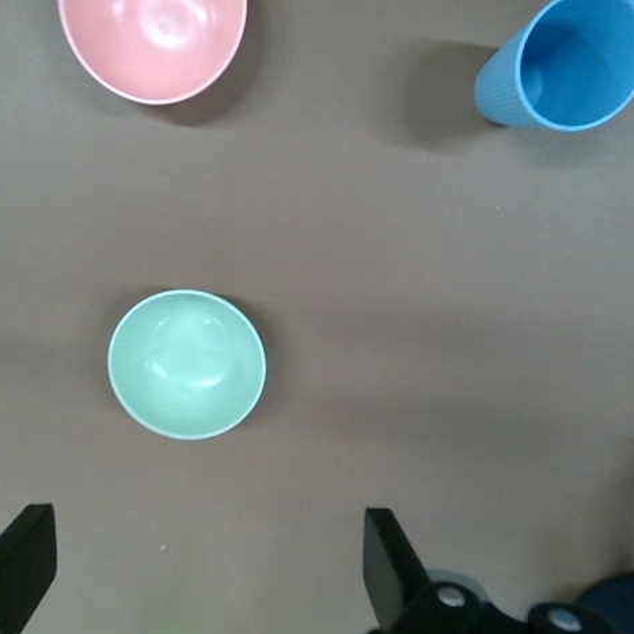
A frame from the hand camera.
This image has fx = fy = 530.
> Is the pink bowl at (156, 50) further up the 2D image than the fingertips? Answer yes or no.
Yes.
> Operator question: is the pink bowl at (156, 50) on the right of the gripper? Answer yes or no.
No
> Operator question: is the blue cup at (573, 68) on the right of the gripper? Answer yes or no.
Yes
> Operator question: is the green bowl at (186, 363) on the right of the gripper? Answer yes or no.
No
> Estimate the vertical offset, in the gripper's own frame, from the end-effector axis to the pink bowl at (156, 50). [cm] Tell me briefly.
Move 25.1 cm up.
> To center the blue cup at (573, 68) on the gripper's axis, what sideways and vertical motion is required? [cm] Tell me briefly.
Move the gripper 25.5 cm right and 22.5 cm up.
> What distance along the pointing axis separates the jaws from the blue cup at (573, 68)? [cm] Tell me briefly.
24.9 cm or so.
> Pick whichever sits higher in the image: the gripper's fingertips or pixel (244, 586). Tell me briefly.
In the image, the gripper's fingertips appear higher than pixel (244, 586).
